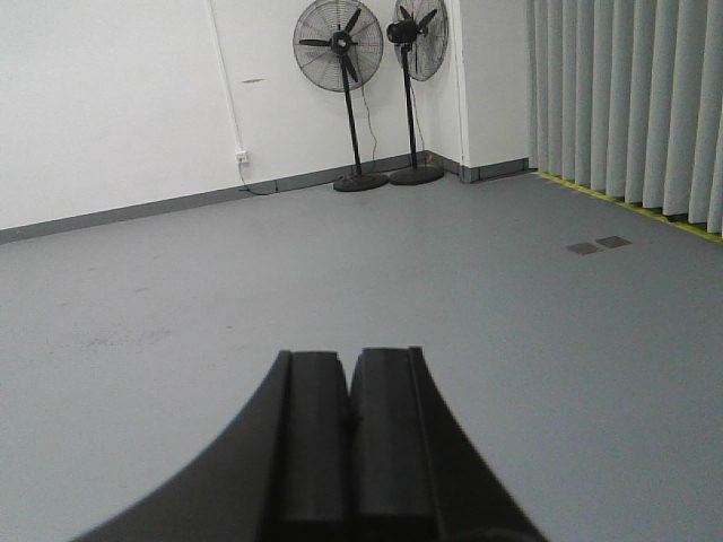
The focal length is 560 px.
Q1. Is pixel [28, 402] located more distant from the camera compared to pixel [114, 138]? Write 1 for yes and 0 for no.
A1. 0

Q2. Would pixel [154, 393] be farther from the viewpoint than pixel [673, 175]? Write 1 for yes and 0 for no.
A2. 0

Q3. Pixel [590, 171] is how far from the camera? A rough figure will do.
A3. 310 centimeters.

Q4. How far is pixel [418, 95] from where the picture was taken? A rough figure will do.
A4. 412 centimeters.

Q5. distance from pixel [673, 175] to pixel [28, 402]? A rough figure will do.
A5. 272 centimeters.

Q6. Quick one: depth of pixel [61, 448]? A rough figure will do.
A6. 166 centimeters.

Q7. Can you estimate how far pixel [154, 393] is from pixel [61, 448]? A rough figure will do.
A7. 31 centimeters.

